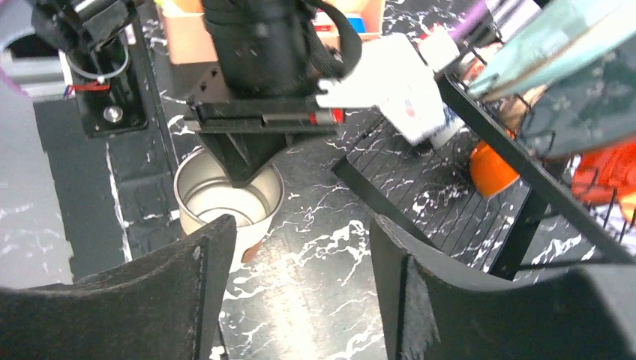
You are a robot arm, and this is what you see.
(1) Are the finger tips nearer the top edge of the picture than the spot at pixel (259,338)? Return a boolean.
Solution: true
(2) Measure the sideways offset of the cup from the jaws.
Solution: 7.0 cm left
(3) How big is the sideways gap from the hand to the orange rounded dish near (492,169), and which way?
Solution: 26.4 cm right
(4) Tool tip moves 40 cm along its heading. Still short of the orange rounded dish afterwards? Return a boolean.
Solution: false
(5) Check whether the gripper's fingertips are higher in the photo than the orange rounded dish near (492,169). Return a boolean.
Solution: false
